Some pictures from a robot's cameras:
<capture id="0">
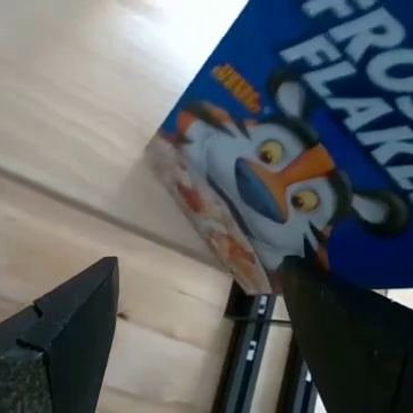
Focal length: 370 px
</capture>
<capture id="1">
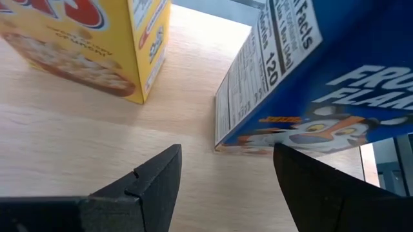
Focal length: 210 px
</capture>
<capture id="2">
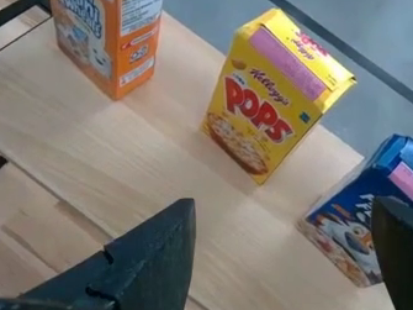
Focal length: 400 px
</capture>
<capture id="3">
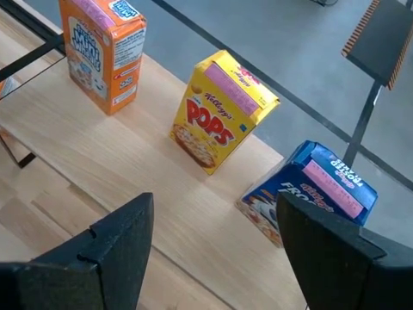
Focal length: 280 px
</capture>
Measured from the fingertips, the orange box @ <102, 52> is 0.204 meters away.
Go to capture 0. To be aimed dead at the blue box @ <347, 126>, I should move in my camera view up.
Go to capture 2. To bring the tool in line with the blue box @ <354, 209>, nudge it right.
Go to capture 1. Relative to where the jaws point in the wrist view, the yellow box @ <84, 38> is 0.056 meters up.
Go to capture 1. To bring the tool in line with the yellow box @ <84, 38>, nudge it left.
